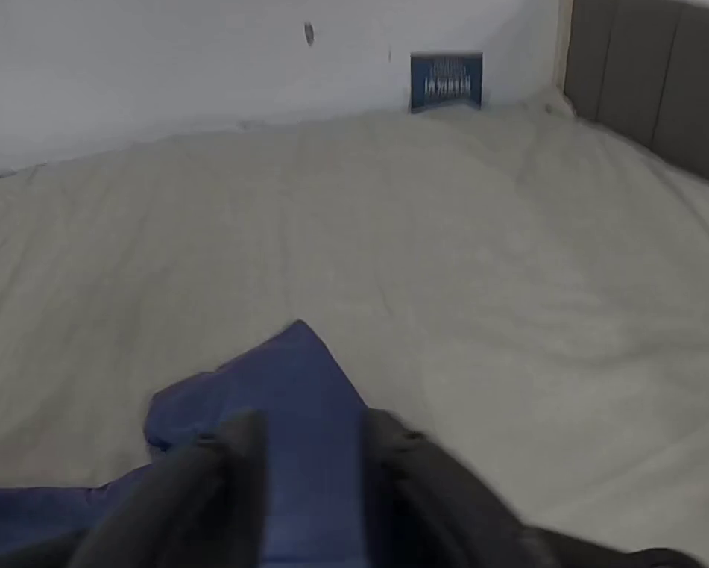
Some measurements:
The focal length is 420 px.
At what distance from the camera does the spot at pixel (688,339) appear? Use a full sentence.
The spot at pixel (688,339) sits 31.5 centimeters from the camera.
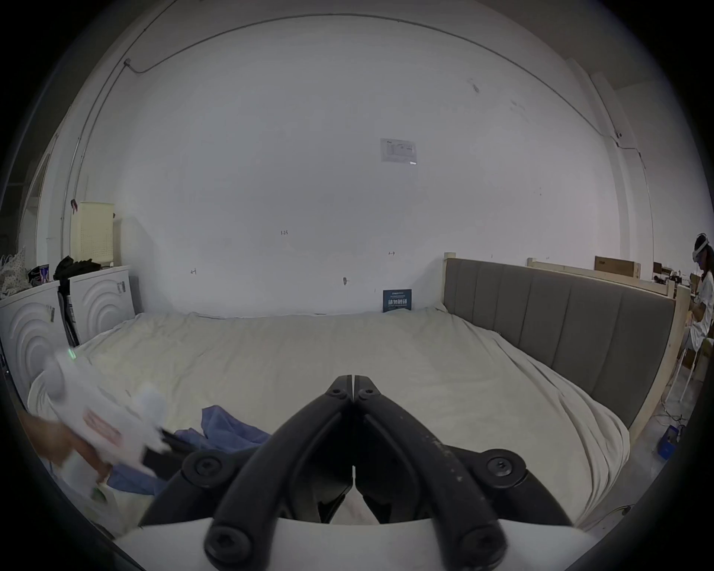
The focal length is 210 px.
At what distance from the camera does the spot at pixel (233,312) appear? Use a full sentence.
The spot at pixel (233,312) sits 114.3 centimeters from the camera.
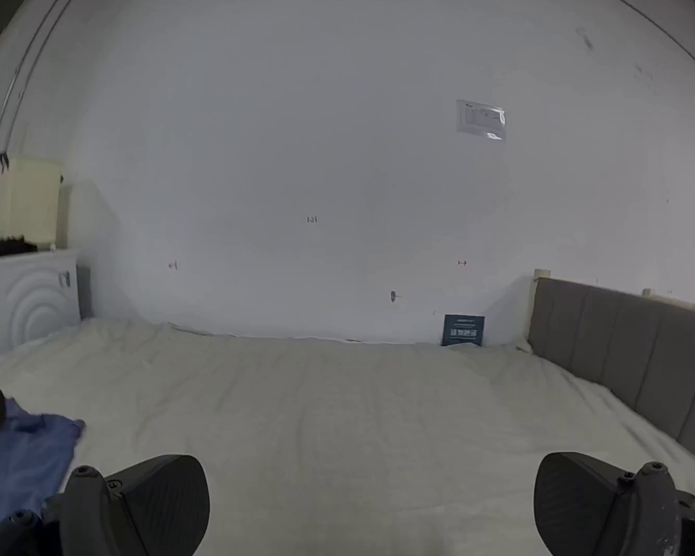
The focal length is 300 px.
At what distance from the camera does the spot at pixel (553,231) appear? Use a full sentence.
The spot at pixel (553,231) sits 109.1 centimeters from the camera.
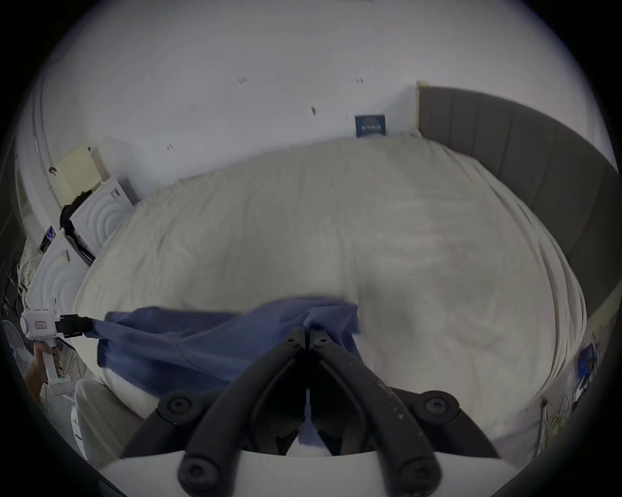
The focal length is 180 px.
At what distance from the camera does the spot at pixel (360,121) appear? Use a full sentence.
The spot at pixel (360,121) sits 84.7 centimeters from the camera.
